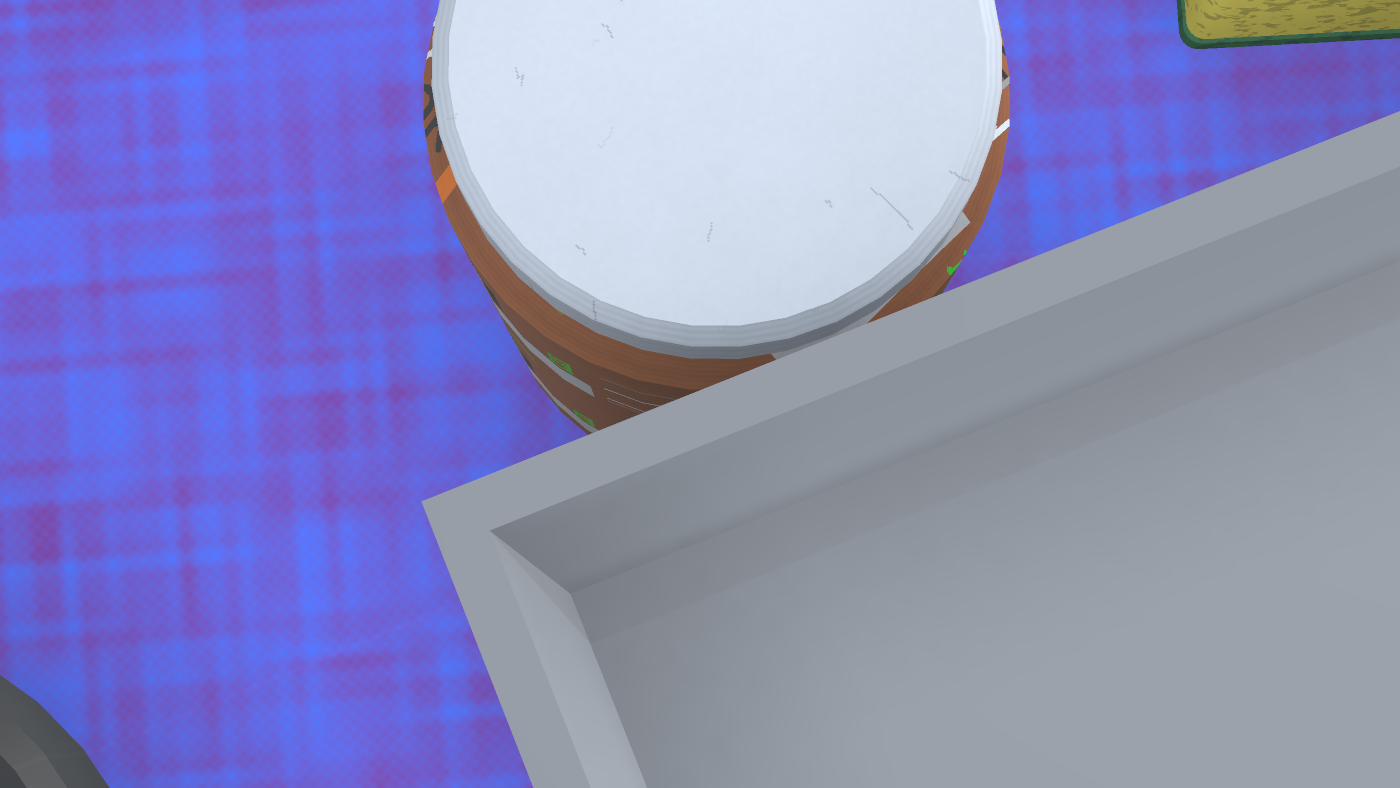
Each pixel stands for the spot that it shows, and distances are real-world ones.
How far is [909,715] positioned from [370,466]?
93 millimetres

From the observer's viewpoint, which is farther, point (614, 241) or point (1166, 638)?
point (1166, 638)

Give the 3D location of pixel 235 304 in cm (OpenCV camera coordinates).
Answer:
(-7.4, -1.4, 45.6)

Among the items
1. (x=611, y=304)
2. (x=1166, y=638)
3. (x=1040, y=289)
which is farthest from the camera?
(x=1166, y=638)

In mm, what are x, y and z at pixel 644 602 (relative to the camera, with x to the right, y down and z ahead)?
(-9, 33, 448)

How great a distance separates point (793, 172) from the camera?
307mm

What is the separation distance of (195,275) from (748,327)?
174mm

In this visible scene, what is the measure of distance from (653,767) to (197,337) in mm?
99

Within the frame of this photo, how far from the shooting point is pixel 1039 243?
0.457 m

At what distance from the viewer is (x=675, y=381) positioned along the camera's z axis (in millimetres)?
324

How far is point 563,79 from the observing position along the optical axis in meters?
0.308

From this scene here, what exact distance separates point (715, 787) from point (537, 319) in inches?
5.54

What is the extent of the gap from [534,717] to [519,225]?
5.6cm

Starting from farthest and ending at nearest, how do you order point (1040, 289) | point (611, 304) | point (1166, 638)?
point (1166, 638), point (611, 304), point (1040, 289)

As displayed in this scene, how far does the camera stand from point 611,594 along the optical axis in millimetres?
448

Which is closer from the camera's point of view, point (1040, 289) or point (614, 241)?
point (1040, 289)

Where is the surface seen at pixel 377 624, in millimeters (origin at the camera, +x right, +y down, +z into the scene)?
(-51, 36, 451)

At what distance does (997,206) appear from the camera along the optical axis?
45.8 centimetres

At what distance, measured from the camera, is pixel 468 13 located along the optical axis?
0.309 metres

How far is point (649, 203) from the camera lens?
1.006 feet

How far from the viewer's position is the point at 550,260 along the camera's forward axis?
30.6 cm

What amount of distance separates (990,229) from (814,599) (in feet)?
0.215
